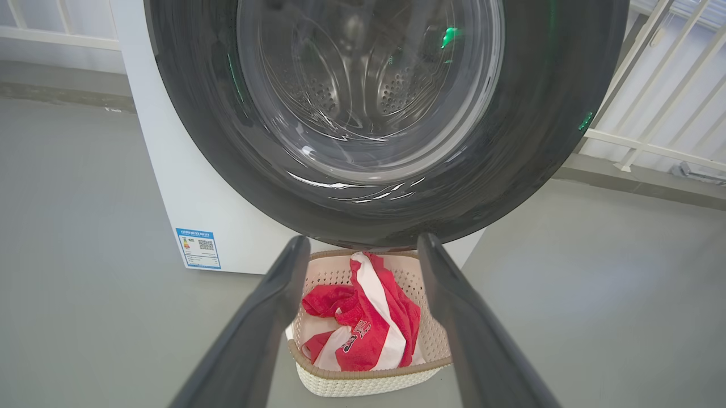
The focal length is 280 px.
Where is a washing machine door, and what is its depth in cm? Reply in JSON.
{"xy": [187, 114], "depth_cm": 35.1}
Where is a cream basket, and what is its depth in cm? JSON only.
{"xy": [368, 376], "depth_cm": 37.0}
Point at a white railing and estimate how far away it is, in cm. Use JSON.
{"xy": [652, 85], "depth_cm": 124.6}
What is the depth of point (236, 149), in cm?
38.3
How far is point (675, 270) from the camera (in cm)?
96.8
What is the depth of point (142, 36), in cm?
32.3
